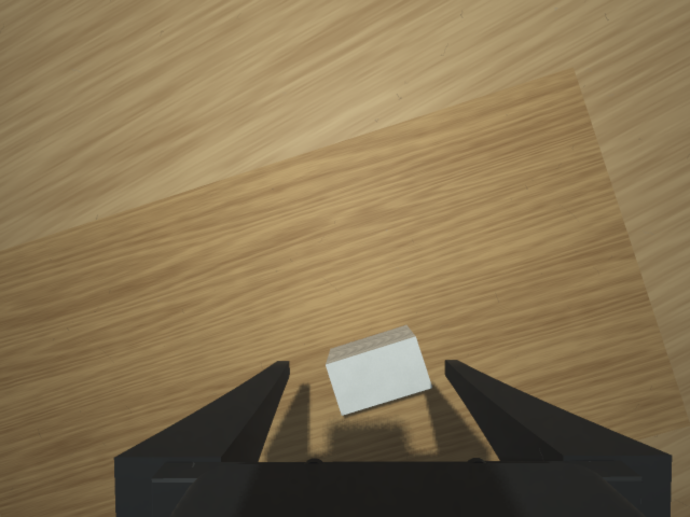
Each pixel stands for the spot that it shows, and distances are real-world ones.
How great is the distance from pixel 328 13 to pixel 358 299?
0.781 feet

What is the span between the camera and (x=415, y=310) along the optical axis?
25.6 cm

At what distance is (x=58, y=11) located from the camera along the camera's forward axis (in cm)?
27.2

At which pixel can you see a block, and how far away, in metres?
(376, 369), 0.216 metres

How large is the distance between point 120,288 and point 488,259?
0.304 metres

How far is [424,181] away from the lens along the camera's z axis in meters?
0.257

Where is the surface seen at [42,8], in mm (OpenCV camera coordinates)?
(-260, -215, 273)

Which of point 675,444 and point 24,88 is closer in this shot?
point 675,444

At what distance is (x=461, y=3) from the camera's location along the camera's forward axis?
0.849 ft

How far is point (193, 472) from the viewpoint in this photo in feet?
0.224

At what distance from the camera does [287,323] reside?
260 millimetres

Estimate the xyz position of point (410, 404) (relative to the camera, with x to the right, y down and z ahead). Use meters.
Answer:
(0.052, 0.117, 0.255)

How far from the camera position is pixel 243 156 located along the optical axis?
26.5cm

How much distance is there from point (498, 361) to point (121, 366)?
0.309 metres

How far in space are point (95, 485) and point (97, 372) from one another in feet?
0.308

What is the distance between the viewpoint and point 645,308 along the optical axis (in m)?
0.249

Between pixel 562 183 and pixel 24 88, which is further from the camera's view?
pixel 24 88
